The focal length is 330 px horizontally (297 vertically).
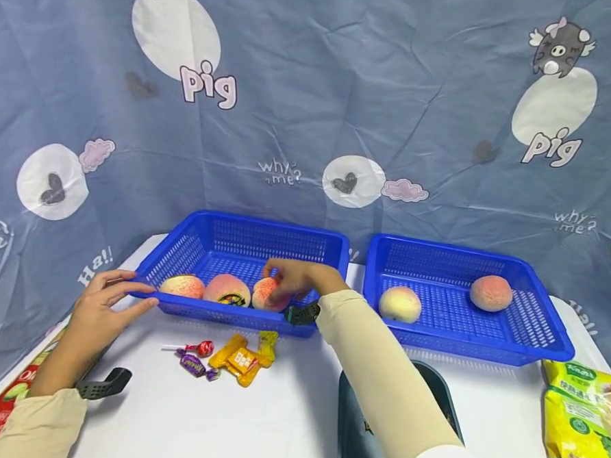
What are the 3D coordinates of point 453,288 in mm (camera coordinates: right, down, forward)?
(334, 149, 715)

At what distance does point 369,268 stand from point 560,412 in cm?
38.3

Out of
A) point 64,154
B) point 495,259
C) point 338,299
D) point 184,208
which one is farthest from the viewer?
point 184,208

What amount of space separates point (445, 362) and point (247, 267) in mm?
451

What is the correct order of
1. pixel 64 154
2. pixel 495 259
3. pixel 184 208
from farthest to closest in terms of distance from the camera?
pixel 184 208 > pixel 495 259 > pixel 64 154

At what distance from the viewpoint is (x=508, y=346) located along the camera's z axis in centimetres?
60.4

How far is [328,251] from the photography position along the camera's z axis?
0.719 m

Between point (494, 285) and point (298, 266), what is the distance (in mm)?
417

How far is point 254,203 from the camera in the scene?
726 mm

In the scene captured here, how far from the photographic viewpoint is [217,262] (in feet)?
2.462

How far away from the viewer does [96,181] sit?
62.1 cm

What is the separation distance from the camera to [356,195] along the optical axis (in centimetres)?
66.7

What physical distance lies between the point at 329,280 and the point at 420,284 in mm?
331

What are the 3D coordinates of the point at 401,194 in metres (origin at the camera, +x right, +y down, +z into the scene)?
(0.195, -0.077, 0.649)

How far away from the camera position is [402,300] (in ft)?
1.937

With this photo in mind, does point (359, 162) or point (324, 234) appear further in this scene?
point (324, 234)

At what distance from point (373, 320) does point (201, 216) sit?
18.62 inches

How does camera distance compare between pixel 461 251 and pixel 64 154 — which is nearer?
pixel 64 154

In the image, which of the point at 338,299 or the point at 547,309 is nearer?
the point at 338,299

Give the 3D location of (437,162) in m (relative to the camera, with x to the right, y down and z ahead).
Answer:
(0.249, -0.140, 0.595)

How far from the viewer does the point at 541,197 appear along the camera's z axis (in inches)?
24.46

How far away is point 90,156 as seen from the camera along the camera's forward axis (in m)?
0.595

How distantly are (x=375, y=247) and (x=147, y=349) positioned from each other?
1.478 feet
